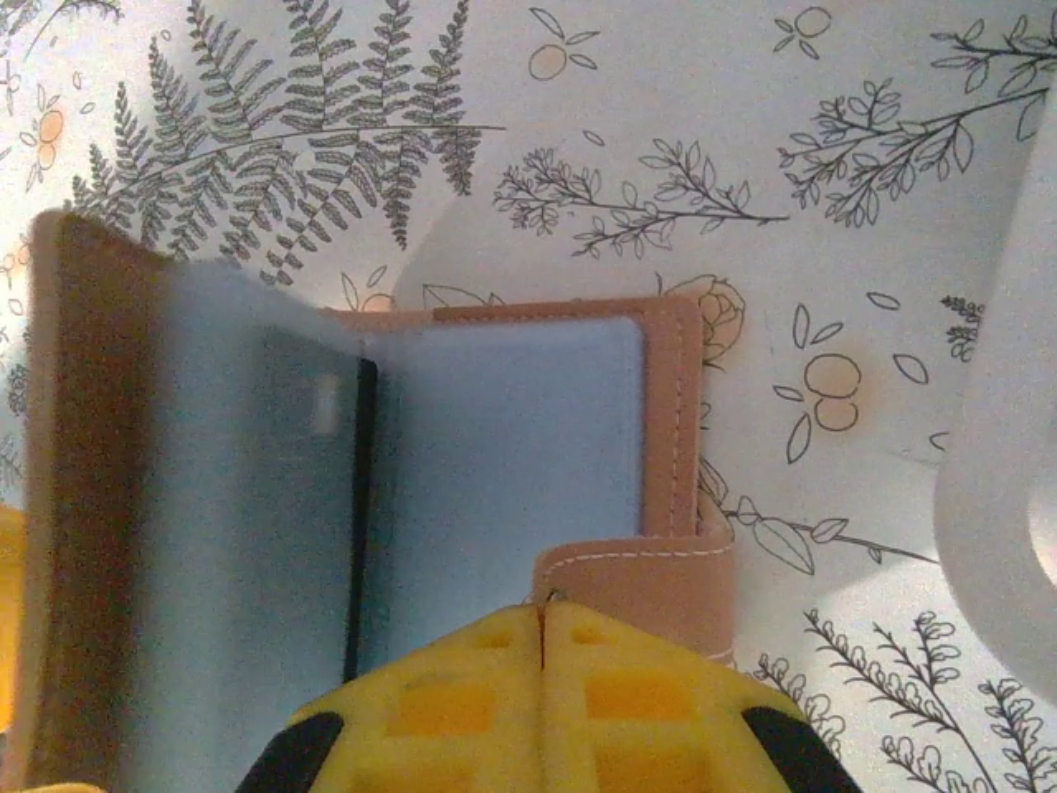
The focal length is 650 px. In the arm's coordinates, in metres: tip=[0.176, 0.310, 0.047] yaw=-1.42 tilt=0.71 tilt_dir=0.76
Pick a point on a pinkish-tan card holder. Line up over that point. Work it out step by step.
Pinkish-tan card holder: pixel (676, 433)
Where the gripper would land: (616, 600)
Gap right in the image ≈ 0.014 m
Gap up in the image ≈ 0.030 m
Image right, in the arm's axes = (cos(yaw), sin(yaw)) = (cos(-1.42), sin(-1.42)) = (0.150, -0.989)
Image up, in the arm's axes = (-sin(yaw), cos(yaw)) = (0.989, 0.150)
Move = gap right × image right + gap up × image up = 0.014 × (0.150, -0.989) + 0.030 × (0.989, 0.150) = (0.032, -0.009) m
Goal = tip + move = (0.176, 0.310) + (0.032, -0.009) = (0.208, 0.301) m
Length of the move = √(0.032² + (-0.009)²) = 0.033 m
Lined up before moving (within 0.02 m)? 0.033 ≥ 0.02, so no
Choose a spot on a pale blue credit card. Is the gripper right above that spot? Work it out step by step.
Pale blue credit card: pixel (514, 448)
Where the gripper would land: (616, 600)
Gap right in the image ≈ -0.017 m
Gap up in the image ≈ 0.029 m
Image right, in the arm's axes = (cos(yaw), sin(yaw)) = (cos(-1.42), sin(-1.42)) = (0.150, -0.989)
Image up, in the arm's axes = (-sin(yaw), cos(yaw)) = (0.989, 0.150)
Move = gap right × image right + gap up × image up = -0.017 × (0.150, -0.989) + 0.029 × (0.989, 0.150) = (0.026, 0.021) m
Goal = tip + move = (0.176, 0.310) + (0.026, 0.021) = (0.202, 0.331) m
Length of the move = √(0.026² + 0.021²) = 0.033 m
Lined up (within 0.02 m)? 0.033 ≥ 0.02, so no
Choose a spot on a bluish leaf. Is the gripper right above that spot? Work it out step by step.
Bluish leaf: pixel (250, 529)
Where the gripper would land: (616, 600)
Gap right in the image ≈ -0.043 m
Gap up in the image ≈ 0.016 m
Image right, in the arm's axes = (cos(yaw), sin(yaw)) = (cos(-1.42), sin(-1.42)) = (0.150, -0.989)
Image up, in the arm's axes = (-sin(yaw), cos(yaw)) = (0.989, 0.150)
Move = gap right × image right + gap up × image up = -0.043 × (0.150, -0.989) + 0.016 × (0.989, 0.150) = (0.009, 0.045) m
Goal = tip + move = (0.176, 0.310) + (0.009, 0.045) = (0.185, 0.355) m
Length of the move = √(0.009² + 0.045²) = 0.046 m
Lined up (within 0.02 m)? 0.046 ≥ 0.02, so no
